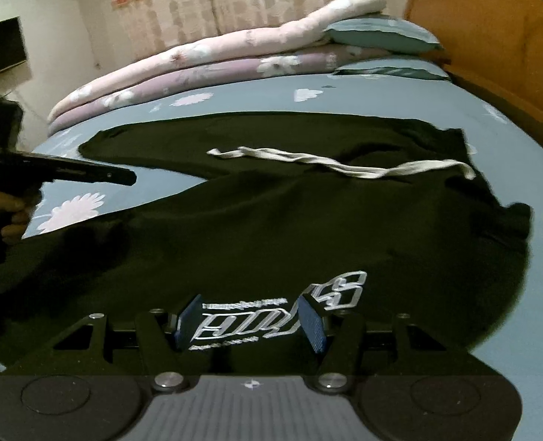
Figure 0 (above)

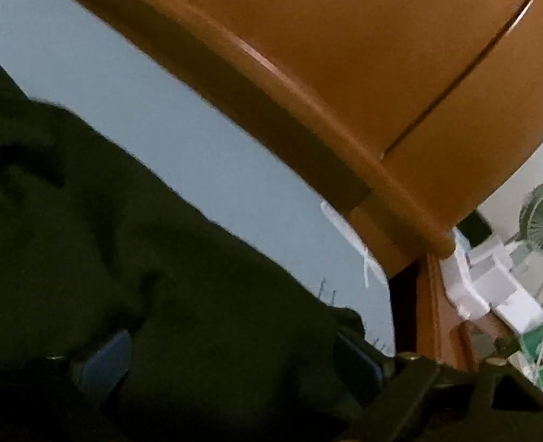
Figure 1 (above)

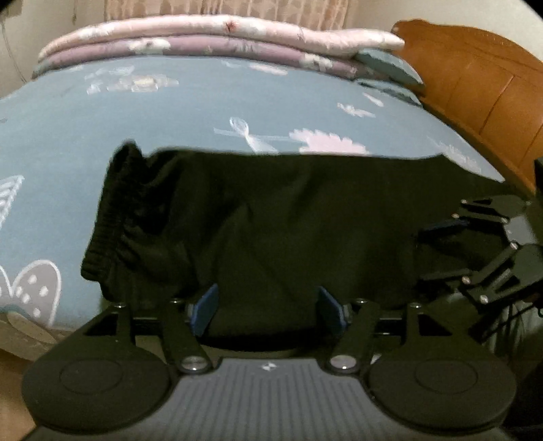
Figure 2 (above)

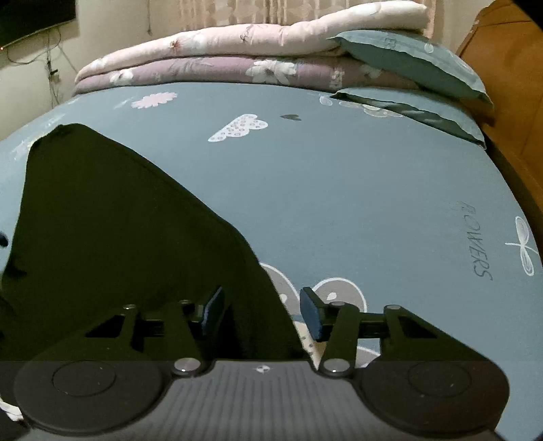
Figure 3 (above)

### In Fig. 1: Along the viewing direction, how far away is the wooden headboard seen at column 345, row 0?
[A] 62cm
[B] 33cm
[B]

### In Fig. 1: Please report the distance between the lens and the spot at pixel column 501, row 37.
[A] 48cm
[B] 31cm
[B]

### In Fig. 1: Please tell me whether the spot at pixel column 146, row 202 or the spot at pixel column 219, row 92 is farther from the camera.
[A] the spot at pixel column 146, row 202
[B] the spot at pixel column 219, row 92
[B]

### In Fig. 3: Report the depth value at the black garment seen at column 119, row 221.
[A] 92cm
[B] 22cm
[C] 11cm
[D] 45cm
[B]

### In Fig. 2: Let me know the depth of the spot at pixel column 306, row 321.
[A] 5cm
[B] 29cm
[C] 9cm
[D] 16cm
[D]

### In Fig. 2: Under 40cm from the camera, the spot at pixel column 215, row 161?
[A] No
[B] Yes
[B]

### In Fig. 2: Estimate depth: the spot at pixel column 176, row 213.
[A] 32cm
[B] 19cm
[B]

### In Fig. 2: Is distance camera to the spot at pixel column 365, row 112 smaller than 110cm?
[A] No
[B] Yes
[B]

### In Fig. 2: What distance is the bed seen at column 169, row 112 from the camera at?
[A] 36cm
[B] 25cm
[A]

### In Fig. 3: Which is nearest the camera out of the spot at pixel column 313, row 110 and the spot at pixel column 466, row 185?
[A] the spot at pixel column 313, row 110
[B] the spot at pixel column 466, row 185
[B]

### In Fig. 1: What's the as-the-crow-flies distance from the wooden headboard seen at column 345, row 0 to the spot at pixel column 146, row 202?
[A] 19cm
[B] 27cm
[B]

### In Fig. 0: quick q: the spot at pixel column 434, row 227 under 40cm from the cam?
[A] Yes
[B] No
[A]

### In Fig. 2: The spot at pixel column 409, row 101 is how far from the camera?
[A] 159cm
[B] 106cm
[B]

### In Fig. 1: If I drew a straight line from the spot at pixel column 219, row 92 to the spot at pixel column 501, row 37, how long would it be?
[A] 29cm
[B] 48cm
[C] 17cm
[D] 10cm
[A]

